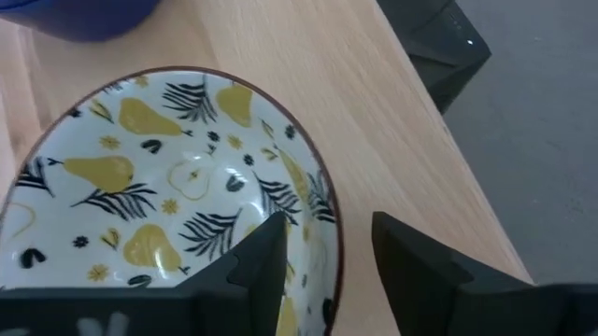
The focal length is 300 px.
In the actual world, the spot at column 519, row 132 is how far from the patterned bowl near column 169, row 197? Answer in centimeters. 104.1 centimeters
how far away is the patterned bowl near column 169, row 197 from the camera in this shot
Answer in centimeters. 13.7 centimeters
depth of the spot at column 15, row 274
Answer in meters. 0.103 meters
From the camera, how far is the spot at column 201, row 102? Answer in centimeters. 11.5 centimeters
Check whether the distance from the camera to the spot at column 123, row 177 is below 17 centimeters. Yes
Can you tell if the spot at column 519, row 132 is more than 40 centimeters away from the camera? Yes
